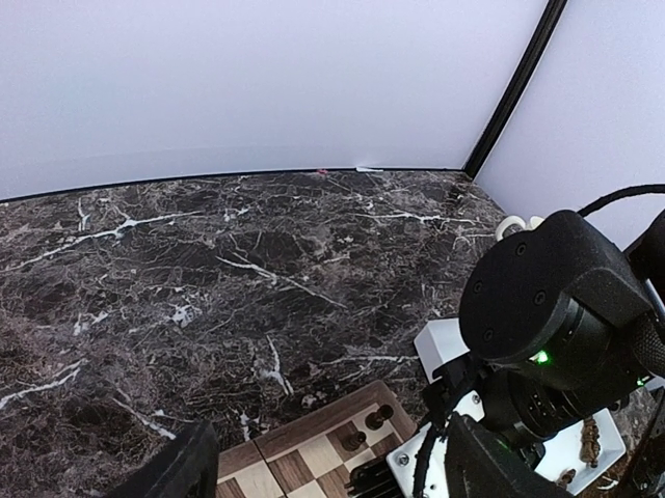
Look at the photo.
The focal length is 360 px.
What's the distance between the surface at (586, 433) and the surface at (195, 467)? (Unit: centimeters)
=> Around 52.4 centimeters, point to point.
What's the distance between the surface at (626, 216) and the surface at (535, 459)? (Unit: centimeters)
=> Around 64.1 centimeters, point to point.
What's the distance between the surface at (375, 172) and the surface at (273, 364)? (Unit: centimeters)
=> Around 46.2 centimeters, point to point.
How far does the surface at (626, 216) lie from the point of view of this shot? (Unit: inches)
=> 21.7 inches or so.
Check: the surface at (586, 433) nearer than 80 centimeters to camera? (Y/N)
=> Y
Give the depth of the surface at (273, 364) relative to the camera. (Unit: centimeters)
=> Approximately 34.9 centimeters.
